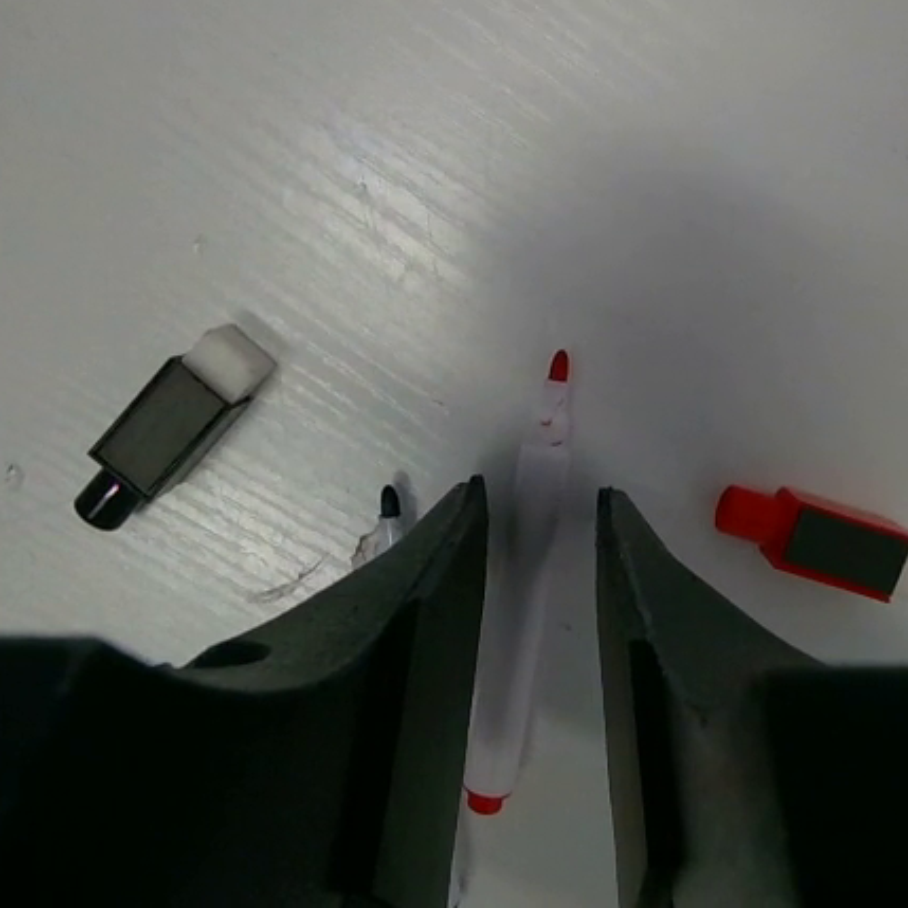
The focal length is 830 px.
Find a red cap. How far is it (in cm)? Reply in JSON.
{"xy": [832, 542], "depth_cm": 14.7}
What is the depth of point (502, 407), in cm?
15.2
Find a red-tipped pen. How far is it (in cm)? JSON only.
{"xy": [536, 454], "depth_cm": 15.3}
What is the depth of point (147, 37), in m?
0.139
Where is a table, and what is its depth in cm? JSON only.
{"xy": [854, 147], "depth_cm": 14.8}
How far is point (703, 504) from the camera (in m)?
0.157
